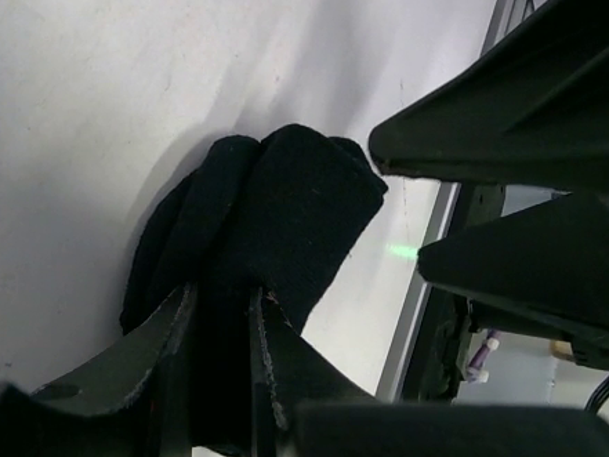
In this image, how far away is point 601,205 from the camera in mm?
179

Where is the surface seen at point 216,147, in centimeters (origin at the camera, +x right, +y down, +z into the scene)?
(-2.6, -2.3, 15.4)

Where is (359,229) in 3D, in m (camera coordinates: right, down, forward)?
(0.016, 0.000, 0.167)

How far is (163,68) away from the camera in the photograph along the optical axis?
144 millimetres

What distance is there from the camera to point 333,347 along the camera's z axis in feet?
0.79

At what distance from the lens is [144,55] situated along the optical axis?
138 millimetres

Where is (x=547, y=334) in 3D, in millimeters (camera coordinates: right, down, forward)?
(151, 67, 353)

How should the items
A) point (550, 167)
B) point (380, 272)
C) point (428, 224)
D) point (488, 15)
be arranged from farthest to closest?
1. point (488, 15)
2. point (428, 224)
3. point (380, 272)
4. point (550, 167)

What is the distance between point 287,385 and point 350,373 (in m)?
0.18

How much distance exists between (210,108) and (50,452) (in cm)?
13.1

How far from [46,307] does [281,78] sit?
4.49 inches

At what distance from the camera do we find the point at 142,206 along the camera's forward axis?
5.56 inches

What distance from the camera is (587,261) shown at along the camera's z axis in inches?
6.67

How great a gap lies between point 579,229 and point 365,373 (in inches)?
5.11

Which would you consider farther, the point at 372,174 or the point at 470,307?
the point at 470,307

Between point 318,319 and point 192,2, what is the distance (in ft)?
0.43

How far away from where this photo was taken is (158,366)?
8.5 cm

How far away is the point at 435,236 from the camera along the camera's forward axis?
34.2cm

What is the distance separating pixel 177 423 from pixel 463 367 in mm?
328

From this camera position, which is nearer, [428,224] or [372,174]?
[372,174]

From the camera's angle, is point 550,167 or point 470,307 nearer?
point 550,167

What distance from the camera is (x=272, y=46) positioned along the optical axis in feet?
0.61

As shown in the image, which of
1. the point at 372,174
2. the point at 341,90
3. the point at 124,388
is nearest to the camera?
the point at 124,388
